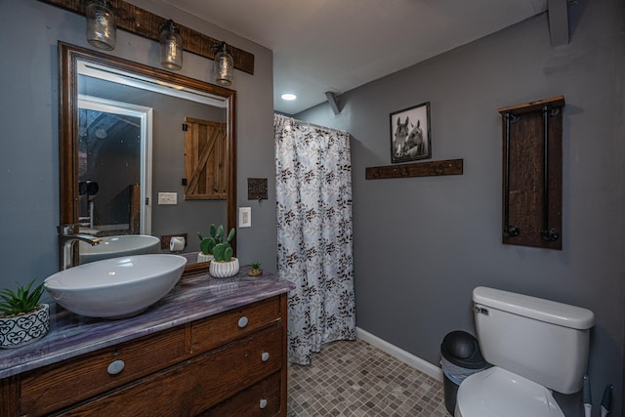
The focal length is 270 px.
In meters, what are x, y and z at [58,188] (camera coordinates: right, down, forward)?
(-1.09, -0.08, 1.14)

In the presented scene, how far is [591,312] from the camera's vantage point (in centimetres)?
127

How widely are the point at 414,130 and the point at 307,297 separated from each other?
1.61 meters

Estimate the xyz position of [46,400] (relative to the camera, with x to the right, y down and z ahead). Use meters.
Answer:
(-0.78, 0.56, 0.78)

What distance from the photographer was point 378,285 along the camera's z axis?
238cm

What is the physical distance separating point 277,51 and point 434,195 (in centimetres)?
153

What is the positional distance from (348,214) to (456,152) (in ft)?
3.44

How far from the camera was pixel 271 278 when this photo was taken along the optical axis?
57.6 inches

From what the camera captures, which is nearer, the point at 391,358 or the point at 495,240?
the point at 495,240

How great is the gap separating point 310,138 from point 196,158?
1.00 m

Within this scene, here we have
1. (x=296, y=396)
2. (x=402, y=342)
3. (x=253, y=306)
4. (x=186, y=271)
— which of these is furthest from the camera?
(x=402, y=342)

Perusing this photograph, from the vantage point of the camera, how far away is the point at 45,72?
43.9 inches

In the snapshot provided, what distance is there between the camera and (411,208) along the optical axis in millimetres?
2121

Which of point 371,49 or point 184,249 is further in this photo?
point 371,49

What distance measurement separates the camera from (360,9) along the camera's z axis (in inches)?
57.5

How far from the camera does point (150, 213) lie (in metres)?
1.42

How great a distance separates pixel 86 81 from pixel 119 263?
840 millimetres

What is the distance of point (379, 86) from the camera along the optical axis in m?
2.31

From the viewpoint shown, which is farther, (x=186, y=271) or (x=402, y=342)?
(x=402, y=342)

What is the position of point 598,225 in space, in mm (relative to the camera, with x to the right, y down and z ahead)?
(1443, 84, 1350)

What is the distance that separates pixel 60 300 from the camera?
2.77 ft

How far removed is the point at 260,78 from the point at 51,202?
1.32 metres

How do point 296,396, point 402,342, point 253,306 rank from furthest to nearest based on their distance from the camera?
1. point 402,342
2. point 296,396
3. point 253,306
